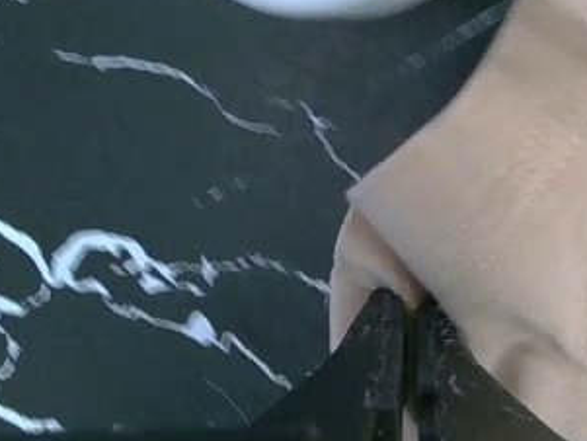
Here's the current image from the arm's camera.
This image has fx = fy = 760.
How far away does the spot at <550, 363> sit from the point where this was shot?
I'd estimate 13.7 centimeters.
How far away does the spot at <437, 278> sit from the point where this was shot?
I'd estimate 13.9 centimeters.
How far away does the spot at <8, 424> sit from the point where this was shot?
I'd estimate 21.8 centimeters.
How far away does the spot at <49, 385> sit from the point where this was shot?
I'd estimate 20.7 centimeters.
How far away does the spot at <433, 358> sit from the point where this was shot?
I'd estimate 10.7 centimeters.
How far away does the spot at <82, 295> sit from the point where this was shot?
I'd estimate 19.2 centimeters.
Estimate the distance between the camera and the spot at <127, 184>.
Close to 17.6 centimeters.
